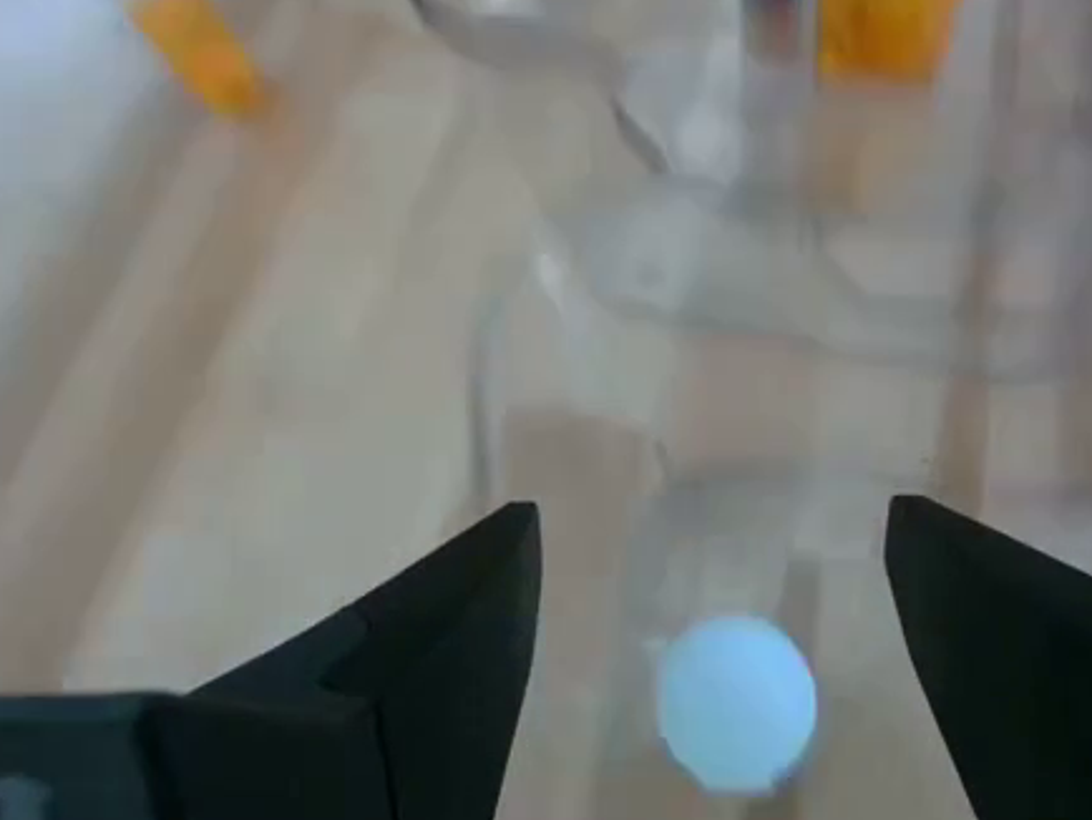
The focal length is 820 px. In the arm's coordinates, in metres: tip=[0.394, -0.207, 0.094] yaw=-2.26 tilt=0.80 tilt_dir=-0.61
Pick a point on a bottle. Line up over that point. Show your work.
Bottle: at (169, 8)
Where the gripper would land: (710, 646)
Gap right in the picture: about -0.156 m
Gap up in the picture: about 0.181 m
Picture right, in the arm's axes = (cos(yaw), sin(yaw)) = (cos(-2.26), sin(-2.26)) = (-0.636, -0.772)
Picture up, in the arm's axes = (-sin(yaw), cos(yaw)) = (0.772, -0.636)
Move = gap right * picture right + gap up * picture up = -0.156 * (-0.636, -0.772) + 0.181 * (0.772, -0.636) = (0.239, 0.005) m
Goal = tip + move = (0.394, -0.207) + (0.239, 0.005) = (0.633, -0.202) m
Length of the move = sqrt(0.239^2 + 0.005^2) = 0.239 m
Lined up before the move (within 0.02 m)? 0.239 >= 0.02, so no
